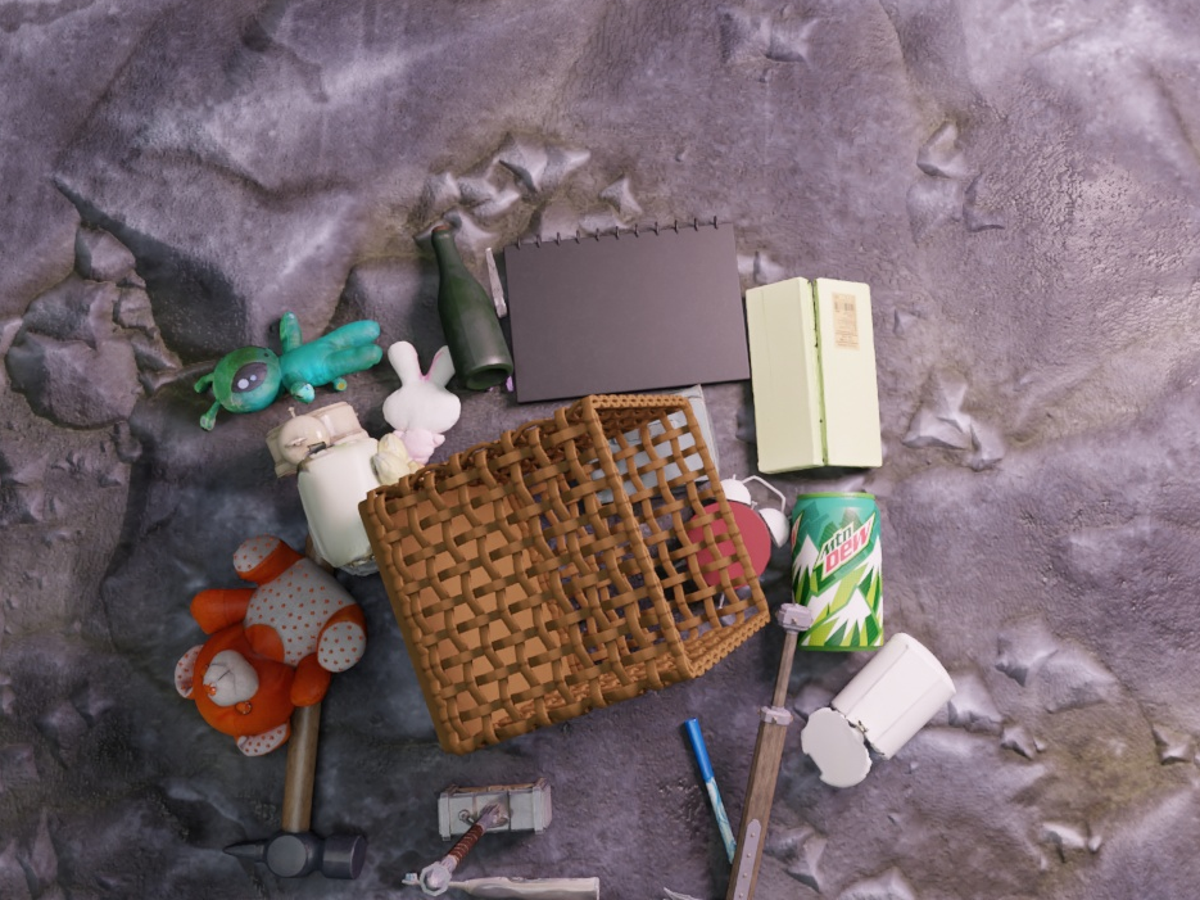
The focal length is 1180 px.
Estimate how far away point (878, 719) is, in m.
1.04
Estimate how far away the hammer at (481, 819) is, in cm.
96.2
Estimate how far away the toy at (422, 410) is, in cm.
115.5
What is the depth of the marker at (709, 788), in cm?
111.3
